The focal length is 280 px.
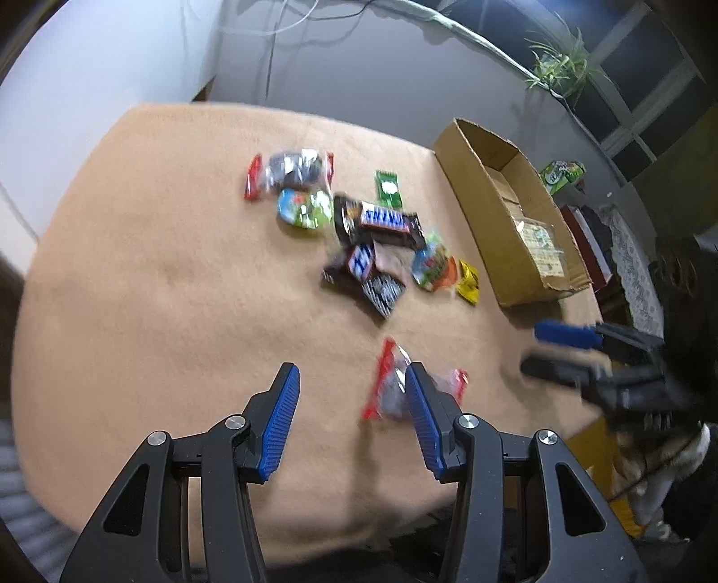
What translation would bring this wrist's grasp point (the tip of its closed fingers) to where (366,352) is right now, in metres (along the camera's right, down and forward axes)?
(0.010, 0.005, 0.068)

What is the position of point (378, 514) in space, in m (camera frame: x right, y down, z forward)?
(0.017, 0.154, 0.151)

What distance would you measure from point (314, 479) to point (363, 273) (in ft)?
0.488

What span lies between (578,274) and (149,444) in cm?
45.4

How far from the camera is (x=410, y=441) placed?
7.18 inches

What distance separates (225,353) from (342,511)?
0.133 meters

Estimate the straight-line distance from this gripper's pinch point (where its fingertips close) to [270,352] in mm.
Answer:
70

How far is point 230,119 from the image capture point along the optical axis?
0.244 m

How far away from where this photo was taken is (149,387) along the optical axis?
0.134 metres

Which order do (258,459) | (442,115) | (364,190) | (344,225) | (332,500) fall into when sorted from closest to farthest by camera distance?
(258,459) < (332,500) < (344,225) < (364,190) < (442,115)

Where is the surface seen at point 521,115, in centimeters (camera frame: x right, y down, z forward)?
(51.1, -55.4, 58.9)

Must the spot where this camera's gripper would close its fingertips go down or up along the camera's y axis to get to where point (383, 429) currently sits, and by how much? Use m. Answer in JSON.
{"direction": "down", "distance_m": 0.059}

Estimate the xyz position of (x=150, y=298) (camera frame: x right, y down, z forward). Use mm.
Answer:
(-142, 1, 155)

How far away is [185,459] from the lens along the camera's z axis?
0.200 ft

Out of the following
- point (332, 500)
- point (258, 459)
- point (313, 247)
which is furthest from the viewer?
point (313, 247)

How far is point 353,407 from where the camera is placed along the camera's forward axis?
0.588 feet

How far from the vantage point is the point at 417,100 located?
60.0cm

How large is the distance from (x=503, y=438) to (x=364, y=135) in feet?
1.135

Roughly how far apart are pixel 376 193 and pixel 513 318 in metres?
0.203

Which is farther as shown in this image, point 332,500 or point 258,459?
point 332,500

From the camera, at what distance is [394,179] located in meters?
0.281

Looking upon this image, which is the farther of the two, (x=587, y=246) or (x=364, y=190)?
(x=587, y=246)

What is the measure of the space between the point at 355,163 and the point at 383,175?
33mm

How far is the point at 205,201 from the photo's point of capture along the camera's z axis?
19.9cm

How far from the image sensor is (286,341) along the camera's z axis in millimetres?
181

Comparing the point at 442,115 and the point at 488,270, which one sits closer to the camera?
the point at 488,270

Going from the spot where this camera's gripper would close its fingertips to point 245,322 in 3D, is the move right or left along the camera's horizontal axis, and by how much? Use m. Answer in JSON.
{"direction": "left", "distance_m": 0.073}
